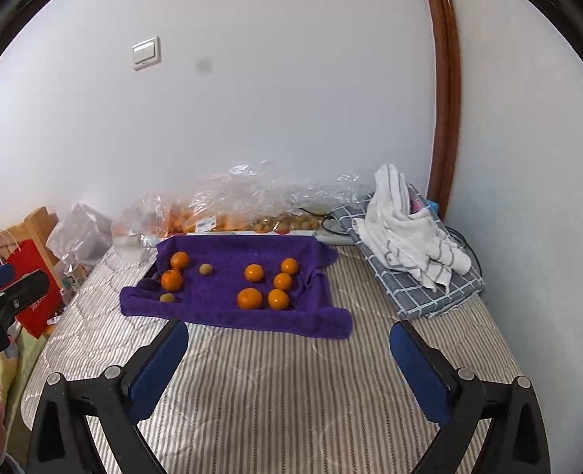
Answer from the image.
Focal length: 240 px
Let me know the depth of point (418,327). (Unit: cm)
32.7
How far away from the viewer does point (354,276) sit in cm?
44.3
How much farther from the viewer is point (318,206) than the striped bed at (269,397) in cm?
30.9
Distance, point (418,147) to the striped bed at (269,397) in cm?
67.8
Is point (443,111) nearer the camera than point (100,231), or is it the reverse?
point (443,111)
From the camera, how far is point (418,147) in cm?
58.0
